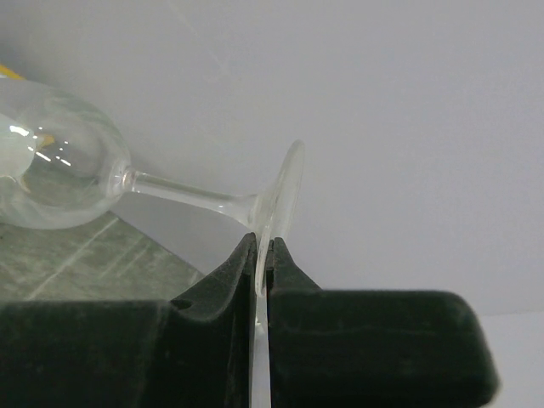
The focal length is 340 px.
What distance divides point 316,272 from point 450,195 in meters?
0.23

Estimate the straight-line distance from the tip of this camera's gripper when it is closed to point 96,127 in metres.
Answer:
0.10

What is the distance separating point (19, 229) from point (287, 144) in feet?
1.06

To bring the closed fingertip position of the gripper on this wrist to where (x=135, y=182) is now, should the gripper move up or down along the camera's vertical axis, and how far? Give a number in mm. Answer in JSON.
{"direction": "up", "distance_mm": 26}

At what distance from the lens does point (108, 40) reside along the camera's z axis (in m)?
0.28

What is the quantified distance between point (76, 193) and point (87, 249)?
33.7 centimetres

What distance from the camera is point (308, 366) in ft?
0.11

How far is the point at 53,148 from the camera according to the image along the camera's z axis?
0.14 meters

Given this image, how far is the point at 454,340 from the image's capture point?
3.2cm

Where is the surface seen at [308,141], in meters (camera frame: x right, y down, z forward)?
(0.028, -0.056, 0.314)

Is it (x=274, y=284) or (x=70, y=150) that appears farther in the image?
(x=70, y=150)

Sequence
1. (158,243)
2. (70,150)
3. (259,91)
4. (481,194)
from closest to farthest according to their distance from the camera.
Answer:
(70,150)
(259,91)
(481,194)
(158,243)

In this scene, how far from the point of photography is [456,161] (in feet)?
0.96

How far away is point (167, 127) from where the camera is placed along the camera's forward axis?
13.33 inches

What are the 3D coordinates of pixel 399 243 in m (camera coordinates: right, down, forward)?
(0.142, 0.049, 0.394)

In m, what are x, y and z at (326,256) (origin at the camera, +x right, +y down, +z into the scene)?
(0.065, 0.073, 0.449)

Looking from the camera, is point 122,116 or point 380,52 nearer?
point 380,52

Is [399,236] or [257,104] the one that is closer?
[257,104]

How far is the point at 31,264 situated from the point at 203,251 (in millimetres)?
219

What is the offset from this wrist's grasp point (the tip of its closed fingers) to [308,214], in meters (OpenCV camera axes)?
(0.038, -0.002, 0.243)

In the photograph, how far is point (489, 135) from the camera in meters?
0.27

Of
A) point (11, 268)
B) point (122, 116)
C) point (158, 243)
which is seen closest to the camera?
point (122, 116)

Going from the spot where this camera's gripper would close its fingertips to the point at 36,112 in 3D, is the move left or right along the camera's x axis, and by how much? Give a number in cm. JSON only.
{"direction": "left", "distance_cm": 10.0}

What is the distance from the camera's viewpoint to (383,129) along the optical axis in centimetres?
28.7

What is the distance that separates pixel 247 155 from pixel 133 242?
25.4 cm

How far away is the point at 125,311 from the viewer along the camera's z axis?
3.3 centimetres

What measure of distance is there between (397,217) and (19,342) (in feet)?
1.20
